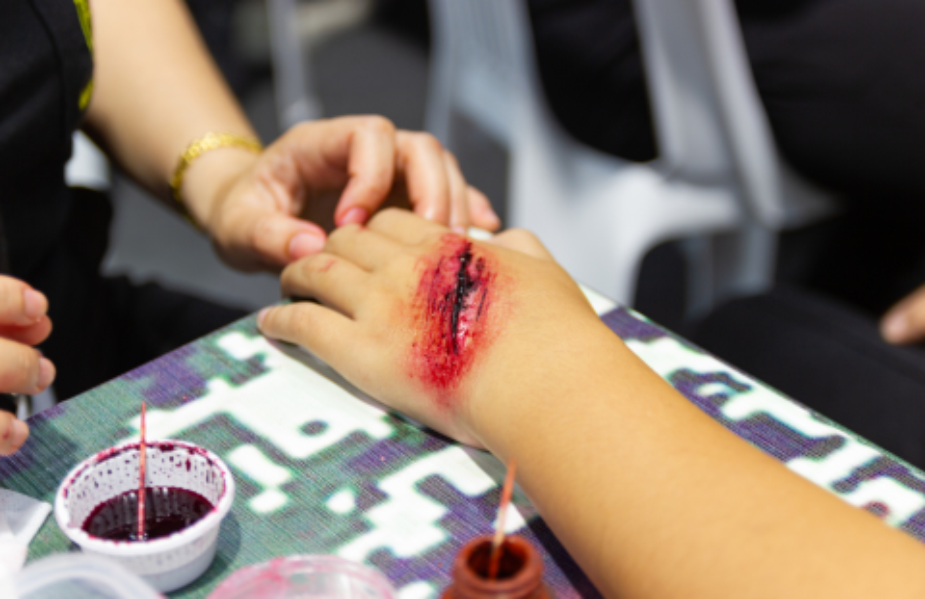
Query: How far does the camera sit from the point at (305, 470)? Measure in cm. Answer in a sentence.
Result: Relative to the camera, the point at (305, 470) sits at a depth of 48.7cm.
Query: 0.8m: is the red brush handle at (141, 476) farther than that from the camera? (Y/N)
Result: N
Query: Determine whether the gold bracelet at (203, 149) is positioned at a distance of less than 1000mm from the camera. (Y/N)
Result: Y
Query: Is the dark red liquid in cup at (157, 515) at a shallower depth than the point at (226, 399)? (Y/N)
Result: Y
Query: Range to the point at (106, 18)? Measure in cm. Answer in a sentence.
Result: The distance between the lens and the point at (106, 18) is 69.1cm.
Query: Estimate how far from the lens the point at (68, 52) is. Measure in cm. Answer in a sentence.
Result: Measured from the camera, the point at (68, 52) is 58.7cm away.
